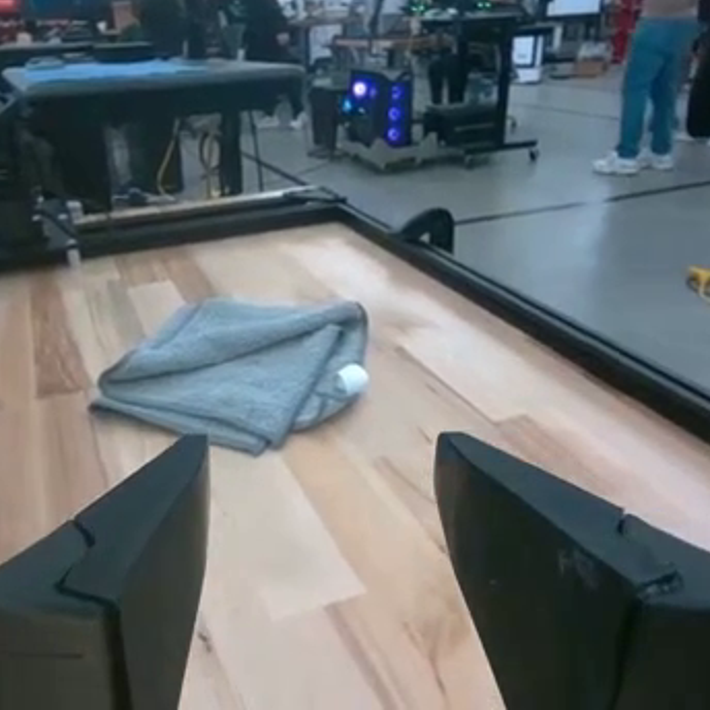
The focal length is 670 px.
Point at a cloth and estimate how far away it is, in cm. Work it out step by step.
Pixel: (226, 378)
Opposite edges: (104, 374), (335, 378)
Size in pixels = √((335 − 104)² + (378 − 374)²) = 231 px
Actual size ≈ 15.2 cm
Distance from the camera = focal length × actual size ÷ size in pixels = 670 × 15.2 ÷ 231 = 44.1 cm
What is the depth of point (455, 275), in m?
0.60
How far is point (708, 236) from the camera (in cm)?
319.8
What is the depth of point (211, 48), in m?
1.45
